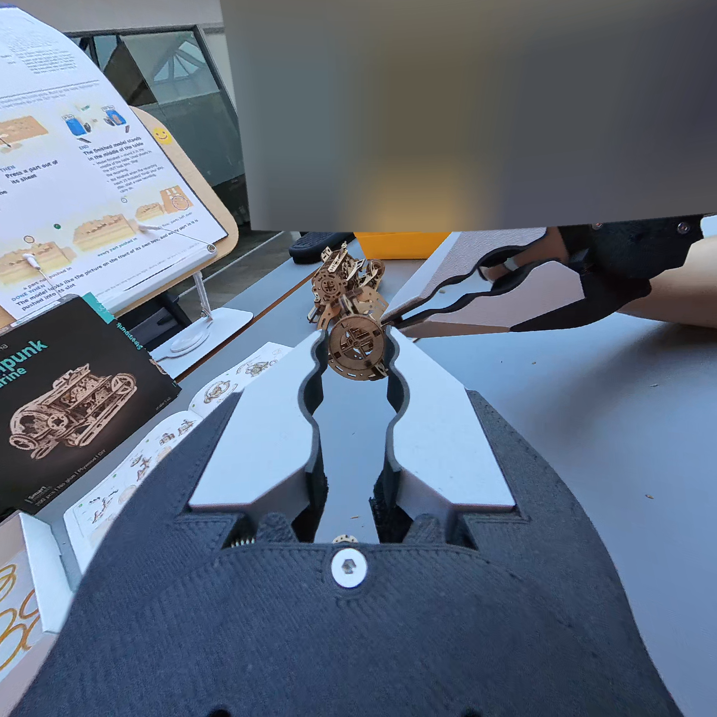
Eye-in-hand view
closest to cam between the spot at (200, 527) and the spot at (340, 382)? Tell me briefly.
The spot at (200, 527), I think.

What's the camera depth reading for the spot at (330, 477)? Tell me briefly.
Roughly 25.8 cm.

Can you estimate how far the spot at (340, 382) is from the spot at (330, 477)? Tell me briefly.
11.7 cm or so.

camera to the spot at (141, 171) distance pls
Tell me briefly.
The camera is 43.6 cm from the spot at (141, 171).

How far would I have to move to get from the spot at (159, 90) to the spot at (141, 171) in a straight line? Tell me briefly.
Estimated: 452.9 cm.

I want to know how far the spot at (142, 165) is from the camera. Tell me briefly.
I'd say 43.8 cm.

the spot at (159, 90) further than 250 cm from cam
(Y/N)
Y

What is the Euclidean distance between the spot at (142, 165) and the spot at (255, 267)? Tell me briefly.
roughly 350.3 cm

